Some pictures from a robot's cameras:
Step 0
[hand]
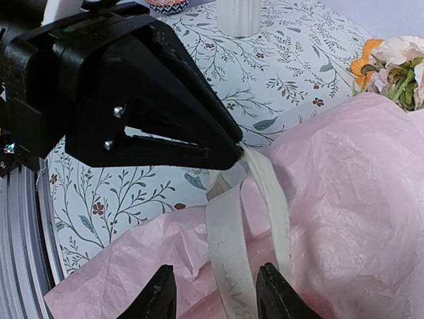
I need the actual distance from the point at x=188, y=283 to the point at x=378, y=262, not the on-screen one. 11.8 cm
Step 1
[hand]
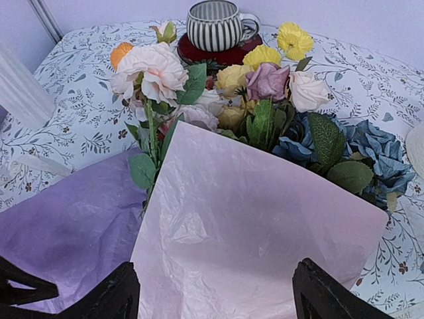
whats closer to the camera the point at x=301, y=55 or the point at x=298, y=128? the point at x=298, y=128
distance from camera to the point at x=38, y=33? 46.8 cm
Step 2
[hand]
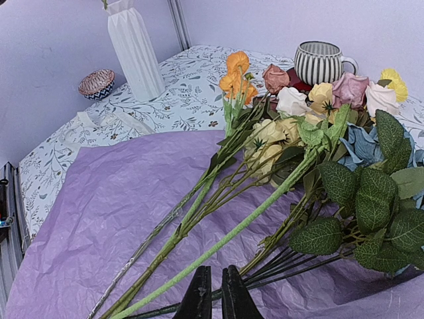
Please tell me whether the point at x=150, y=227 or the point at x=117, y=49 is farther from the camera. the point at x=117, y=49
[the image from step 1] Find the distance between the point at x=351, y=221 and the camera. 15.8 cm
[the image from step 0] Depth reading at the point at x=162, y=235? 14.9 cm
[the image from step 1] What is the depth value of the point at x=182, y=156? 17.4 cm
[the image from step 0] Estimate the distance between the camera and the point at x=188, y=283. 12.4 cm
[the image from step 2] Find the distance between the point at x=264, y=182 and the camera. 25.8 cm
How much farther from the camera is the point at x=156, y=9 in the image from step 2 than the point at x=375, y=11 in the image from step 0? 29.2 cm
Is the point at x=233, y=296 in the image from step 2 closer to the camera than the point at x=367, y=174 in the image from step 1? yes
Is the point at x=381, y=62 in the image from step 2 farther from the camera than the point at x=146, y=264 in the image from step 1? yes
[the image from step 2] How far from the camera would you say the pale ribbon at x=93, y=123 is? 49.2 cm
